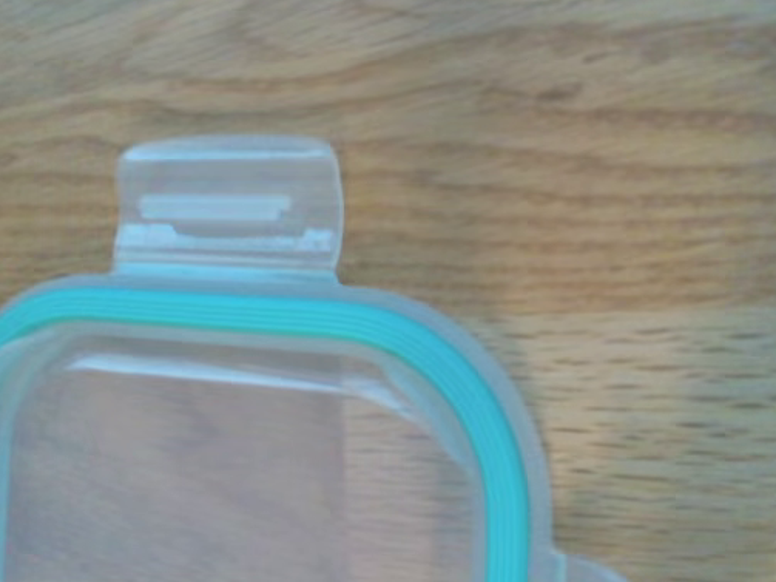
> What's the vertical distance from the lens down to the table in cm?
~15.5 cm
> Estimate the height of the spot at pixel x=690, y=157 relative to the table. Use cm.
~0.0 cm
